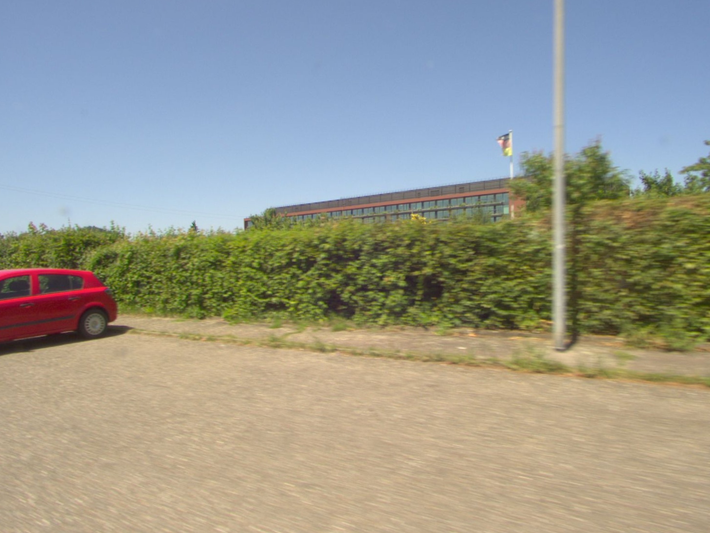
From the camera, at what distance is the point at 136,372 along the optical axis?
263 inches

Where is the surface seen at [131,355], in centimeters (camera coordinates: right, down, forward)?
(-368, 141, 785)

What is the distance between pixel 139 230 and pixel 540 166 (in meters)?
13.9

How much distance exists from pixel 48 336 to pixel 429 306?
26.6 feet

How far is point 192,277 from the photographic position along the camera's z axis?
468 inches

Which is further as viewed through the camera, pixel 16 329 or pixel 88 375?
pixel 16 329

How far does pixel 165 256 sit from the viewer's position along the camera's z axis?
1243 cm

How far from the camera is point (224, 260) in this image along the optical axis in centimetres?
1121

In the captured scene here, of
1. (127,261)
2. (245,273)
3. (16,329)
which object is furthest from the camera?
(127,261)

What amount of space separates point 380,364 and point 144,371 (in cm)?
338

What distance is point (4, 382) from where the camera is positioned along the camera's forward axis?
6406 mm

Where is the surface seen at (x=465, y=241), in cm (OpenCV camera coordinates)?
(190, -41, 819)

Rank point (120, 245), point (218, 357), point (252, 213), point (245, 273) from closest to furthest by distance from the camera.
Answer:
1. point (218, 357)
2. point (245, 273)
3. point (120, 245)
4. point (252, 213)

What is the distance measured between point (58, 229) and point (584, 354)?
14620mm

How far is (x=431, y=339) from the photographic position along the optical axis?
790 cm

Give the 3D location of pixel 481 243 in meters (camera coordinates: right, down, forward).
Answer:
(2.19, -0.38, 8.24)

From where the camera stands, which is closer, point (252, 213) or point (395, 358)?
point (395, 358)

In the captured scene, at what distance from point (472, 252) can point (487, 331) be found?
1464mm

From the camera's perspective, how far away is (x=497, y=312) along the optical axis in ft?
26.3

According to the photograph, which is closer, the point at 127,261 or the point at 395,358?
the point at 395,358

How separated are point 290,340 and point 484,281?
3.55 meters

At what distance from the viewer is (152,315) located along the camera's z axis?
12393mm

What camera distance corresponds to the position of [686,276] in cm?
646
